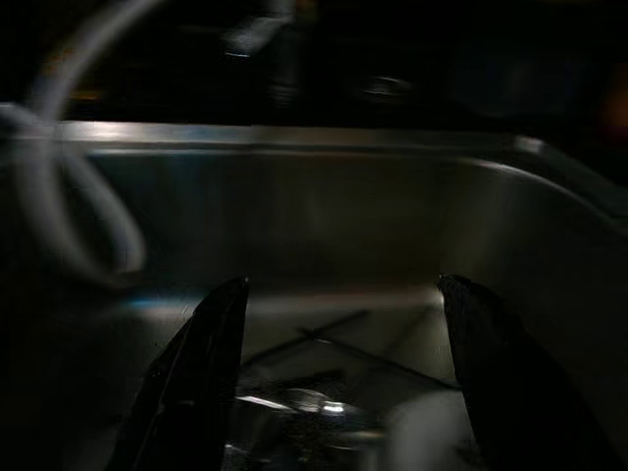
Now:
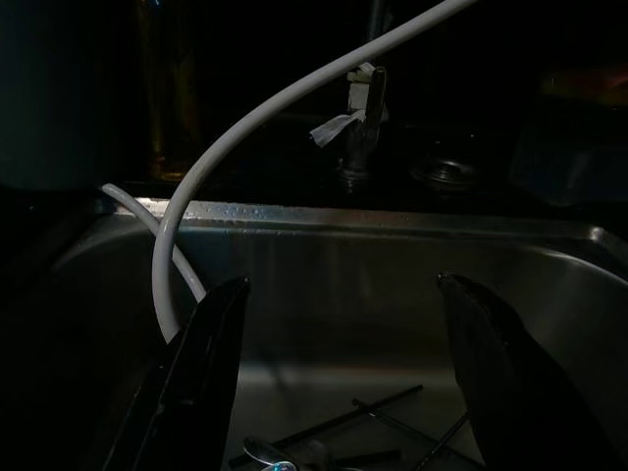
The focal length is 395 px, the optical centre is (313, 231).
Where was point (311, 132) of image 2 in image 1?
[237, 40]
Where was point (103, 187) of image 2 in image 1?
[1, 107]
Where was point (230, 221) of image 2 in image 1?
[150, 142]
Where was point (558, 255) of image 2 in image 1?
[495, 166]
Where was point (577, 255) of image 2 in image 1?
[513, 165]
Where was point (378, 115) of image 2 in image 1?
[302, 14]
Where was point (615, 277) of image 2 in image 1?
[548, 183]
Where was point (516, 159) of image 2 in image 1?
[456, 72]
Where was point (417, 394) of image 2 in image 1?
[363, 317]
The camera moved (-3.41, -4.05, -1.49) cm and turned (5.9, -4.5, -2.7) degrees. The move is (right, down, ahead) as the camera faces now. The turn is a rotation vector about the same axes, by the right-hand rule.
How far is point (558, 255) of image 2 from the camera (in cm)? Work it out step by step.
In image 1: (495, 166)
Lens distortion: small
Corrected for the turn = (495, 166) rotated by (-5.9, 4.5, 2.7) degrees = (534, 215)
Disparity in y = 215 - 255 = -40 px
Pixels from centre = 215 - 231 = -16 px
Depth = (focal length × move down - pixels from centre × move ahead) / disparity = (395 × (-4.05) - (-16) × (-1.49)) / (-40) = (-1599.75 - 23.84) / (-40) = -1623.59 / (-40) = 40.6 cm
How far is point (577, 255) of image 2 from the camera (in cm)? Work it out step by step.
In image 1: (513, 165)
Lens distortion: small
Corrected for the turn = (513, 165) rotated by (-5.9, 4.5, 2.7) degrees = (553, 215)
Disparity in y = 215 - 255 = -40 px
Pixels from centre = 215 - 231 = -16 px
Depth = (focal length × move down - pixels from centre × move ahead) / disparity = (395 × (-4.05) - (-16) × (-1.49)) / (-40) = (-1599.75 - 23.84) / (-40) = -1623.59 / (-40) = 40.6 cm
